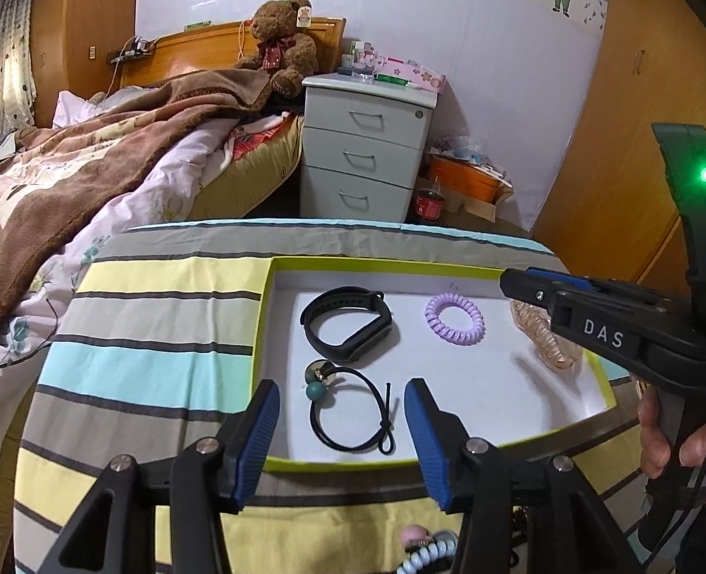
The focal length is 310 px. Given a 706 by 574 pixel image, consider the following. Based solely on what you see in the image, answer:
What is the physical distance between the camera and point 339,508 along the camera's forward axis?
0.14 meters

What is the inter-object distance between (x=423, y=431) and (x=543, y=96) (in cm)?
144.9

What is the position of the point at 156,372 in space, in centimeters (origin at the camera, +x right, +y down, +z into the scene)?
(-13.8, 5.8, 17.6)

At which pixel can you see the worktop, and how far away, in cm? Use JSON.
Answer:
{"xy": [146, 313], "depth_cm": 21.0}

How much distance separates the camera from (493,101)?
1.03m

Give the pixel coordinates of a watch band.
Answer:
(345, 323)

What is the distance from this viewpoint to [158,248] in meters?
0.27

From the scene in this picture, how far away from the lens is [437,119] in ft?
3.79

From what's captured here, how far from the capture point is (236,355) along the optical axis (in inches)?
7.84

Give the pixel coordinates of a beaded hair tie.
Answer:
(350, 408)

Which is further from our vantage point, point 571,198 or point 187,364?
point 571,198

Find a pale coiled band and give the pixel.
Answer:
(422, 570)

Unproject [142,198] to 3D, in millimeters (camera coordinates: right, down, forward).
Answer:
(-363, -161, 426)

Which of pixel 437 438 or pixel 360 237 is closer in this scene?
pixel 437 438

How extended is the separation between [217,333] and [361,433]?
0.12 m

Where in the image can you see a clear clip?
(544,338)

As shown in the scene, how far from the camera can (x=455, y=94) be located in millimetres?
1065

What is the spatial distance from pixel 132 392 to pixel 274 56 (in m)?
1.13

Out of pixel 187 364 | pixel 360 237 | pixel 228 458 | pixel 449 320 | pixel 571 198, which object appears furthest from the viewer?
pixel 571 198

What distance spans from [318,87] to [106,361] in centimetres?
90.3

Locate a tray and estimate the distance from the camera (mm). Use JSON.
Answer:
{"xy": [385, 264], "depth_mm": 246}

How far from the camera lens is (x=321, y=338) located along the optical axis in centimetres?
21.8

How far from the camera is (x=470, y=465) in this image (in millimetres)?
69
